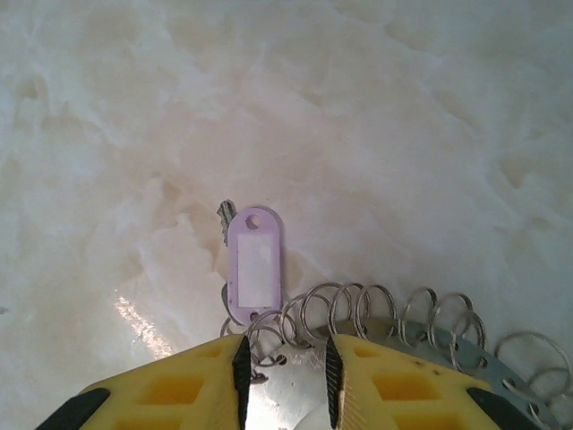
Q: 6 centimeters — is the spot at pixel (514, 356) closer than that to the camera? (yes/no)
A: No
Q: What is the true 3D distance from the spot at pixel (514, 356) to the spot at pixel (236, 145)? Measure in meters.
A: 0.139 meters
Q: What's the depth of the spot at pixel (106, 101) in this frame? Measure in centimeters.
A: 17.0 centimeters
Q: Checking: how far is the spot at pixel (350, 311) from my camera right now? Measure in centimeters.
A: 14.2 centimeters
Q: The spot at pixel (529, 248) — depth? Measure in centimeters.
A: 13.4 centimeters
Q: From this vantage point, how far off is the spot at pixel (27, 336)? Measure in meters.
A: 0.164 meters
